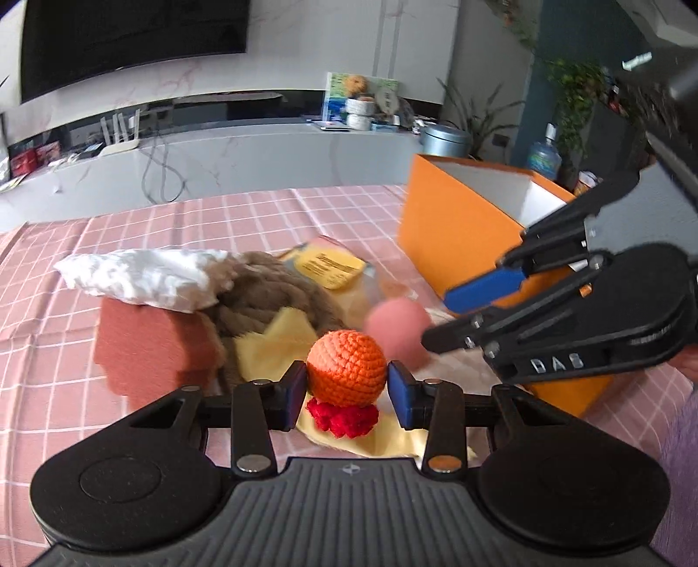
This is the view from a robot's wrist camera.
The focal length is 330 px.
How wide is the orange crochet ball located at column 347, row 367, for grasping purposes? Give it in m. 0.033
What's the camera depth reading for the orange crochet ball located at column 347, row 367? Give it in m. 0.128
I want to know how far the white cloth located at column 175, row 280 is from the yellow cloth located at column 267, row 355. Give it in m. 0.069
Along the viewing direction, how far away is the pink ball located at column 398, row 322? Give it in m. 0.216
